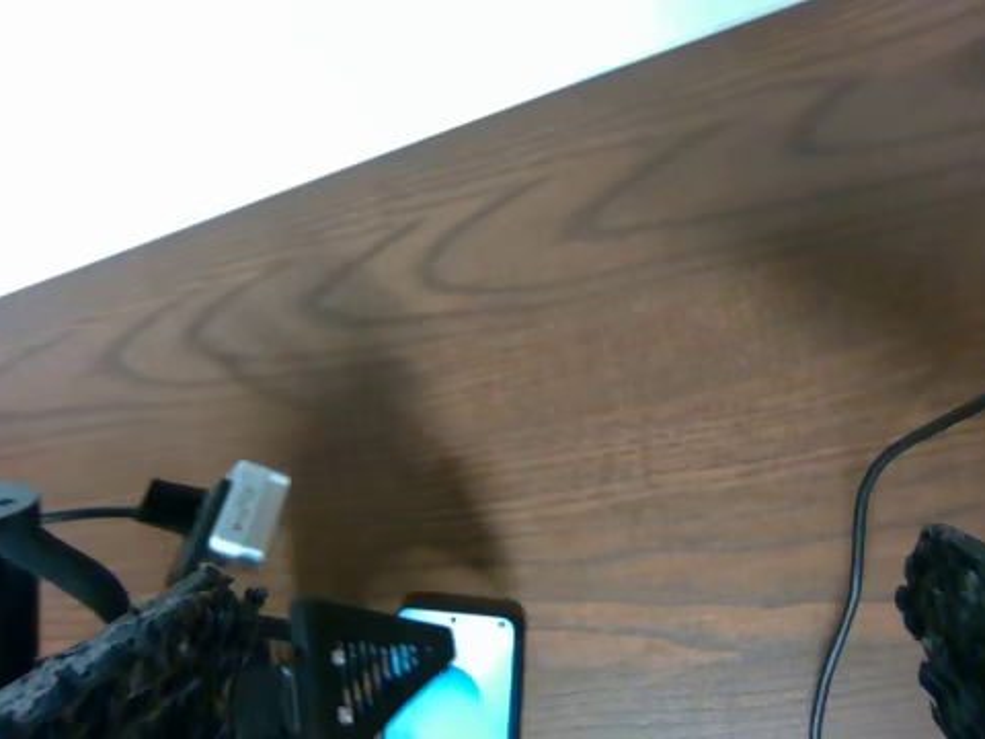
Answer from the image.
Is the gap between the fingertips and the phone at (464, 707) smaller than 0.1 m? No
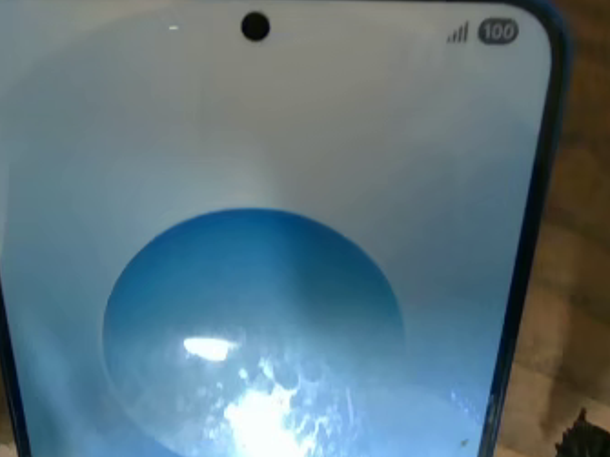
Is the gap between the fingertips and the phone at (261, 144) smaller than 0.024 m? No
